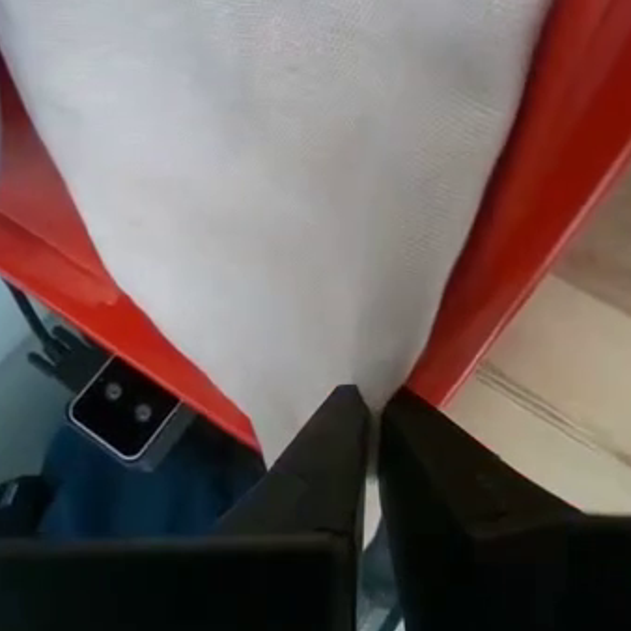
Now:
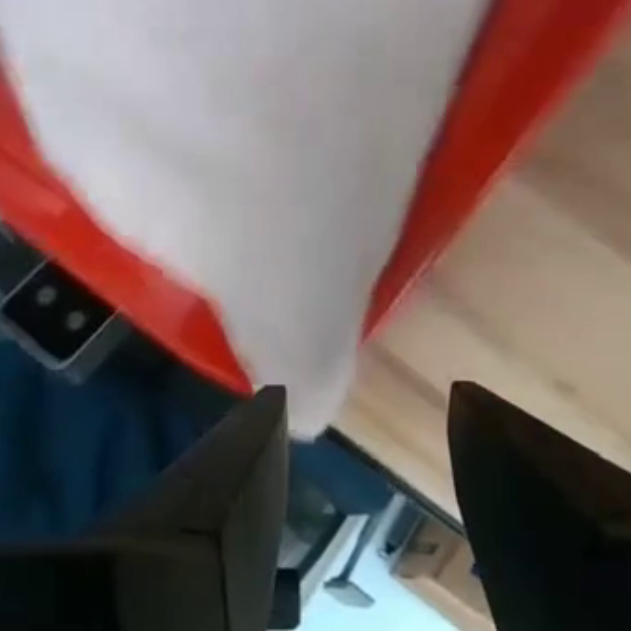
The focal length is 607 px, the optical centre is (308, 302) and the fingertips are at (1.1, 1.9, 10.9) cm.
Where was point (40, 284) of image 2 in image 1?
[106, 381]
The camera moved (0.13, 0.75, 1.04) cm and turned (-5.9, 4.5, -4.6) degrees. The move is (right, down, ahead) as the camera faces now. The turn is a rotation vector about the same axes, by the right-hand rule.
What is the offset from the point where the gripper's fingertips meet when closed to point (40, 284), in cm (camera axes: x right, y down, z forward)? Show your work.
Match in image 1: (106, 381)
Lens distortion: small
Corrected for the turn = (106, 381) rotated by (5.9, -4.5, 4.6) degrees = (50, 301)
Shift in y = 301 - 284 = 17 px
Pixels from centre = 301 - 302 = -1 px
Depth = (focal length × move down - pixels from centre × move ahead) / shift = (607 × 0.75 - (-1) × 1.04) / 17 = (455.25 - (-1.04)) / 17 = 456.29 / 17 = 26.8 cm
Right of the camera = (x - centre x) × depth / focal length = (40 - 308) × 26.8 / 607 = -11.8 cm
Down from the camera = (y - centre y) × depth / focal length = (284 - 302) × 26.8 / 607 = -0.8 cm
Offset = (right, down, depth) - fingertips = (-11.8, -0.8, 26.8) - (1.1, 1.9, 10.9) = (-12.9, -2.7, 15.9) cm
Would closing now pinch that exact spot? no
